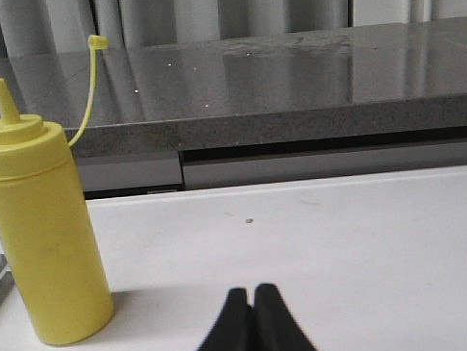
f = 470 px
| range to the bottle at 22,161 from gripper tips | 10 inches |
